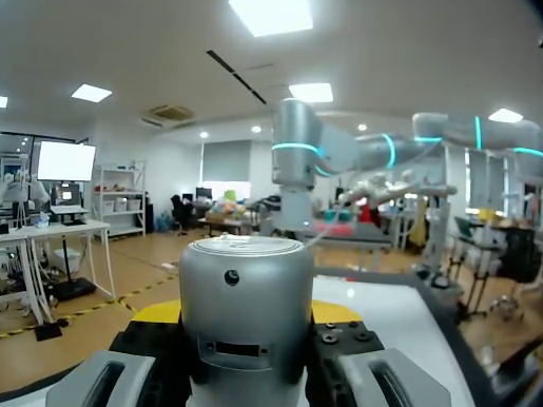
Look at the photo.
Query: Estimate how far from the lens the surface at (158, 98) is.
Result: 3.1 m
Query: Estimate how far from the lens the surface at (132, 205) is.
Result: 4.2 m
Query: Estimate how far from the lens the surface at (89, 227) is.
Result: 1.4 m
Query: Estimate how far from the lens the surface at (312, 58) is.
Result: 2.2 m
Query: Estimate how far from the lens the surface at (394, 187) is.
Result: 1.5 m
Query: Estimate how far from the lens the surface at (202, 120) is.
Result: 4.5 m
Query: Compute the norm of the vector from the surface at (202, 120) to the surface at (132, 205).
Result: 2.4 m
